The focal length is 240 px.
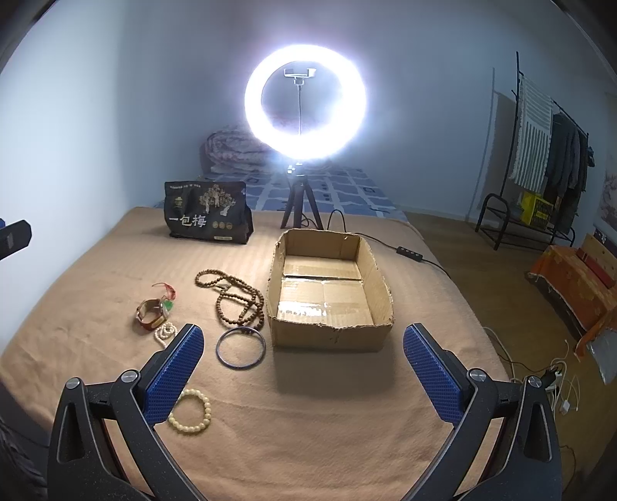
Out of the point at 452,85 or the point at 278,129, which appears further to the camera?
the point at 452,85

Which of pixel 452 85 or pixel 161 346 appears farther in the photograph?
pixel 452 85

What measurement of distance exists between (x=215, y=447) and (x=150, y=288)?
32.4 centimetres

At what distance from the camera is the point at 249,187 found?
101.1 centimetres

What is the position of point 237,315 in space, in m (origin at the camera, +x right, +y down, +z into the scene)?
(-0.107, 0.096, 0.366)

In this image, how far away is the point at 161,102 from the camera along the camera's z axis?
0.700 m

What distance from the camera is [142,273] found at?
0.428 meters

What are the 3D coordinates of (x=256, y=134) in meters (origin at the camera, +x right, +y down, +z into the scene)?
(-0.108, -0.277, 0.481)

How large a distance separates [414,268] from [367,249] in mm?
157

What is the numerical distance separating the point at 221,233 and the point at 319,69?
0.443m

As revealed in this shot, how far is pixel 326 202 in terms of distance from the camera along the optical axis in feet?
2.985

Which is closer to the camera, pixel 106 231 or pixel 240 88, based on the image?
pixel 106 231

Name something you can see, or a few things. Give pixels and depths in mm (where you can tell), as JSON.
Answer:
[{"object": "light cable", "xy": [409, 250]}, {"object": "tripod", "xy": [297, 198], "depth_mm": 538}, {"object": "empty cardboard box", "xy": [332, 335], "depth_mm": 284}, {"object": "black snack bag", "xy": [209, 212], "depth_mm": 542}, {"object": "cream bead bracelet", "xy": [190, 412]}, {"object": "white pearl necklace", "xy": [166, 332]}]

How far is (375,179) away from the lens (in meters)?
1.764

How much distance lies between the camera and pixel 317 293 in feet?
1.382

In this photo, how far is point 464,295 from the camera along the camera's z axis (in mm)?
953

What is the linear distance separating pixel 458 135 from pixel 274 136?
6.018 feet

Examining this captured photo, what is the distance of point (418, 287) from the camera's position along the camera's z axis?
454mm
